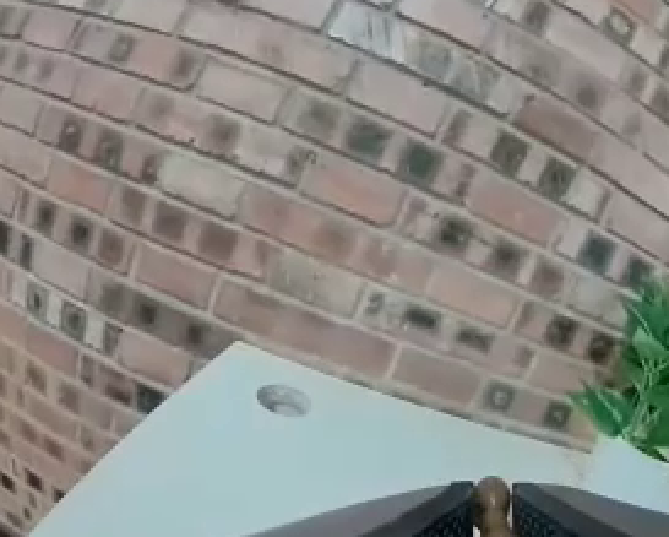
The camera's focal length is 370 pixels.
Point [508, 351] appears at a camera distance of 43.8 cm.
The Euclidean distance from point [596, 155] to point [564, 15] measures 19.4 cm.
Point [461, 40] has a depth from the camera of 40.3 cm.
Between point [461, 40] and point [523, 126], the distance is 13.0 cm.
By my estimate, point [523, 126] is 40.1 cm from the camera.
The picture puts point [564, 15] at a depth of 37.2 cm.
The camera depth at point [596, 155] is 38.5 cm.
